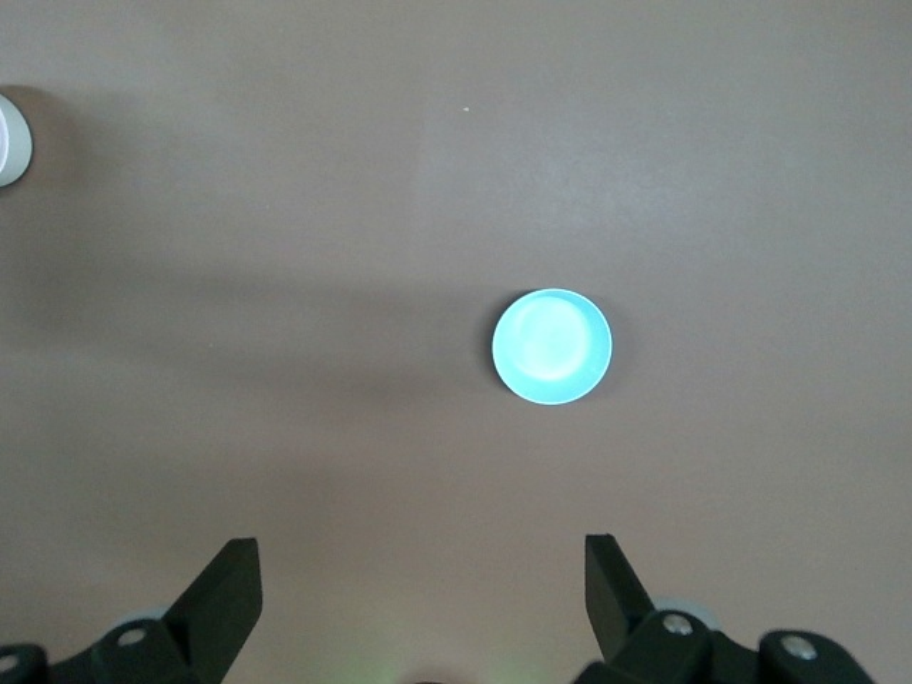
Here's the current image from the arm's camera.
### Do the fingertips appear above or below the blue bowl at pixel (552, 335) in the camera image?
Below.

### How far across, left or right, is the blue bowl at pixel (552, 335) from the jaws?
Right 112 mm.

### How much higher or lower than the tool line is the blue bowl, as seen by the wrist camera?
Up 20 mm.

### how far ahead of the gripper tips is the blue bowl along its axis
423 mm.

